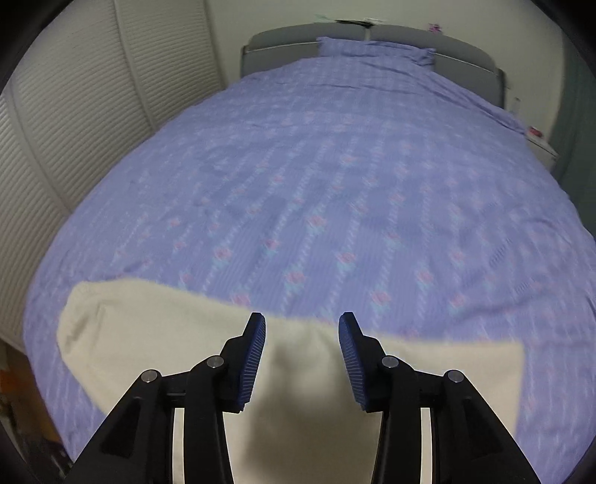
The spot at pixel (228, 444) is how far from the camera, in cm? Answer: 16.2 centimetres
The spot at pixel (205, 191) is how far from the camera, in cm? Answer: 39.4 centimetres
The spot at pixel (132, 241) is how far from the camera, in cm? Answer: 35.1 centimetres
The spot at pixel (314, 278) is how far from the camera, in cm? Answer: 26.5 centimetres
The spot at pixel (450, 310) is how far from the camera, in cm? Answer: 22.0 centimetres
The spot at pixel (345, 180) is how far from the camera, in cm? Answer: 36.2 centimetres
